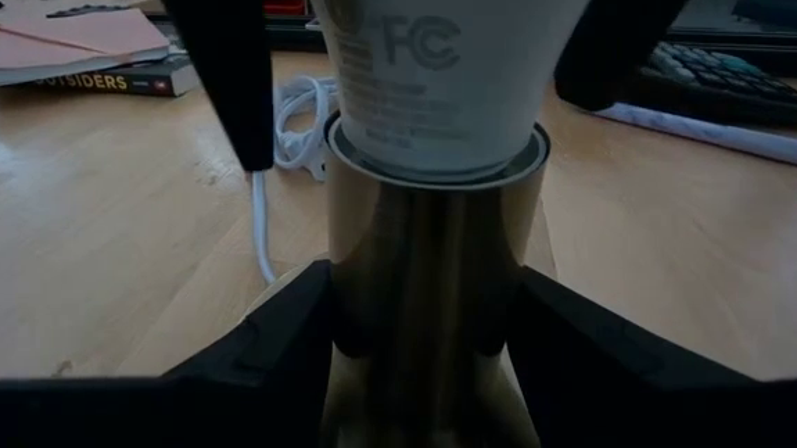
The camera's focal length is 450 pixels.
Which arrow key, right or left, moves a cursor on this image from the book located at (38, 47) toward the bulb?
right
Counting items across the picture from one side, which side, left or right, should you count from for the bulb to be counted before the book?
right
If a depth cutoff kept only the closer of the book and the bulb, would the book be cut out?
yes
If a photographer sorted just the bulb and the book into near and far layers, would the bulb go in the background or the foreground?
the foreground
